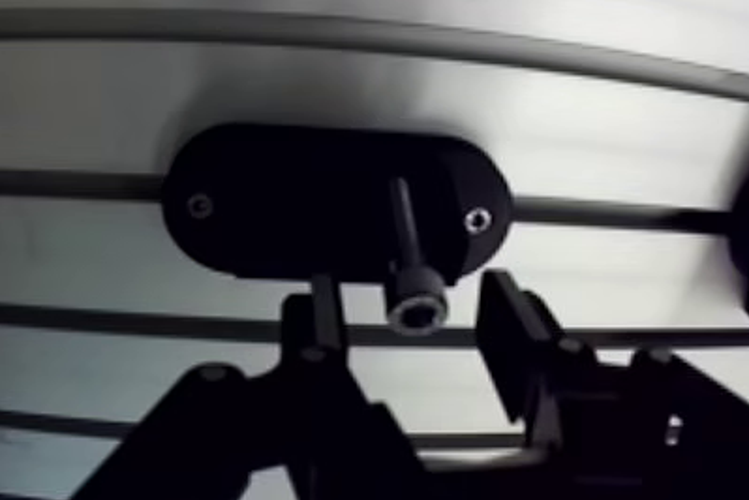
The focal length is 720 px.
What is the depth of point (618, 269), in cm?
23.3
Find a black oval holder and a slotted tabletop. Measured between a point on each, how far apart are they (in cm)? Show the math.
Black oval holder: at (282, 205), depth: about 20.5 cm
Slotted tabletop: at (57, 96), depth: about 20.2 cm
Difference across the image: about 7.4 cm
Depth difference = 20.5 - 20.2 = 0.3 cm
Straight-line distance = sqrt(difference across the image^2 + depth difference^2) = sqrt(7.4^2 + 0.3^2) = 7.4 cm
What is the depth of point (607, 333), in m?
0.25
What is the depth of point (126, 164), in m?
0.21
